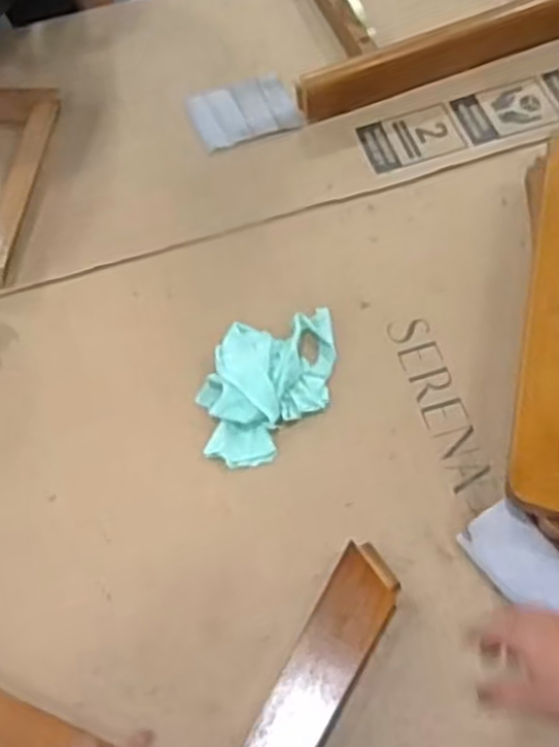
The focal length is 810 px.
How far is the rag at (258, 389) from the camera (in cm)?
88.8
